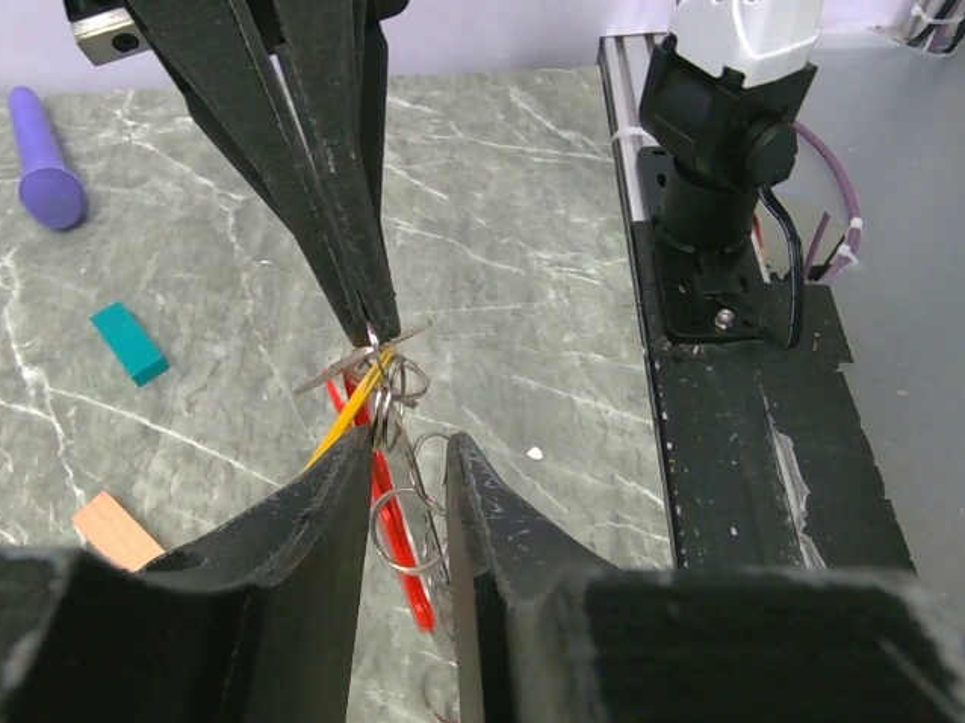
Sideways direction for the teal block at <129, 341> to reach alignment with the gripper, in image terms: right.
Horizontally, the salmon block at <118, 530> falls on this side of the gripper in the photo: left
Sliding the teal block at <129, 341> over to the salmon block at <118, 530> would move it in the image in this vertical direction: down.
